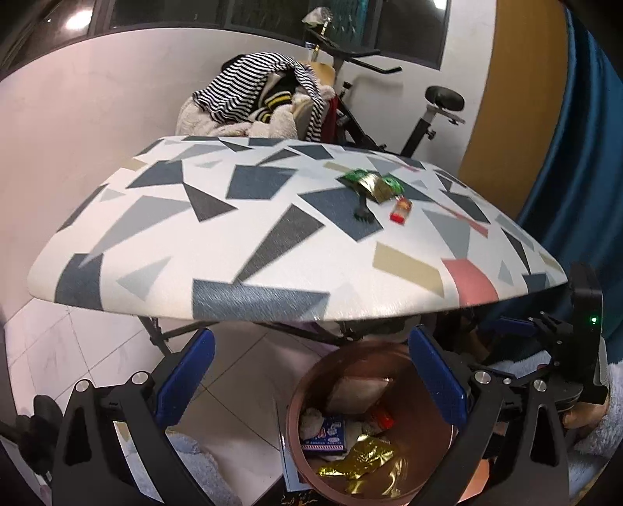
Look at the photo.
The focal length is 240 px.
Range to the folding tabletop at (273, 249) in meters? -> Its depth is about 0.238 meters.
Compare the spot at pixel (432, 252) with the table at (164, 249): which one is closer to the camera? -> Pretty sure it's the table at (164, 249).
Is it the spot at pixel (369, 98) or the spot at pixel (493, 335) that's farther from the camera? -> The spot at pixel (369, 98) is farther.
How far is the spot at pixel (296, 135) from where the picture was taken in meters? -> Close to 0.732 meters.
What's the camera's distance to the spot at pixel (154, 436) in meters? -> It's 0.041 meters away.
